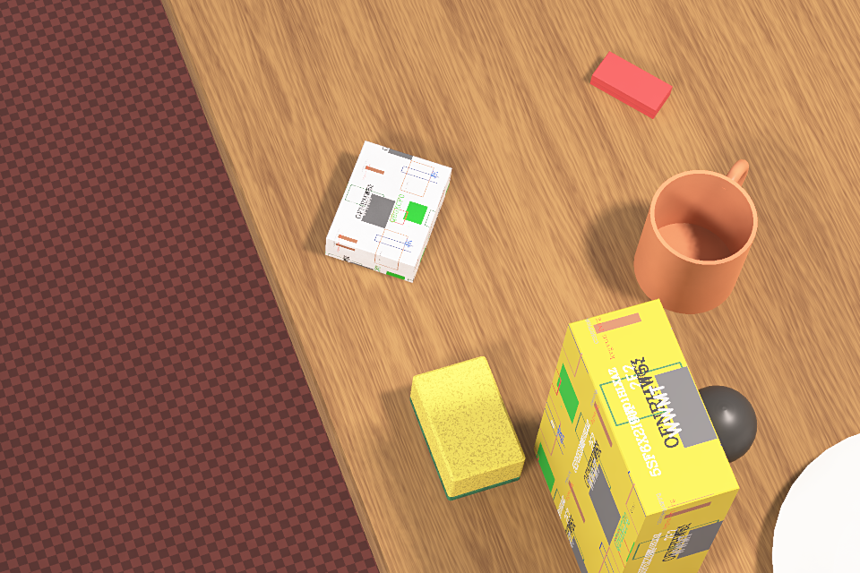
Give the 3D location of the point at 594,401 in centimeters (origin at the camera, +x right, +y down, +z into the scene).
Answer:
(10.5, 7.3, 146.7)

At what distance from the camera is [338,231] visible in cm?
169.8

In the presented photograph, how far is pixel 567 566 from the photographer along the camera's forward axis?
1.620 meters

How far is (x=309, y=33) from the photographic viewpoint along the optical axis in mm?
1808

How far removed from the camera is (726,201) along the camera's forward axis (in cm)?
170.3

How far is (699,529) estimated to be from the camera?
1.483m

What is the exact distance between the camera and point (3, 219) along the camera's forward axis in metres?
2.712

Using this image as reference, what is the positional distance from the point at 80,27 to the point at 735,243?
1.329m

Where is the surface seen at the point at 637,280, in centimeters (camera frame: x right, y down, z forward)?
(15.5, -0.4, 172.7)

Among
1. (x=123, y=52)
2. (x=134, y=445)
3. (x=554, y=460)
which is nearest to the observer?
(x=554, y=460)

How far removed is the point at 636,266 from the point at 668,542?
0.978 ft

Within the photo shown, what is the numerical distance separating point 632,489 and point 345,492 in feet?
3.854

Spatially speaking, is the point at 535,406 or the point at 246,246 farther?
the point at 246,246

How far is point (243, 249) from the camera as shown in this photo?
271.7cm

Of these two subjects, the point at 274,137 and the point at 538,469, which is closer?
the point at 538,469

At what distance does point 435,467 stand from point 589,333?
21.9 cm

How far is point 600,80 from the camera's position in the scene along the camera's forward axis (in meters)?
1.792
